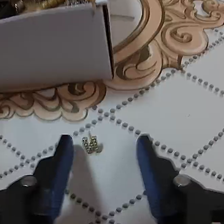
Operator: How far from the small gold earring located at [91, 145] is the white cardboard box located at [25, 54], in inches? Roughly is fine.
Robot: It comes to 3 in.
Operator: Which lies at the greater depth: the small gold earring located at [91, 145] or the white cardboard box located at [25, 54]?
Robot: The small gold earring is further away.
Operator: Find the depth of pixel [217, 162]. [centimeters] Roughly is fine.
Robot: Estimated at 12 cm.
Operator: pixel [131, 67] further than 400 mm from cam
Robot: No
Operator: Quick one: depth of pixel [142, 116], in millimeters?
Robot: Its depth is about 139 mm.
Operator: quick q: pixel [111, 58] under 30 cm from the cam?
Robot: Yes
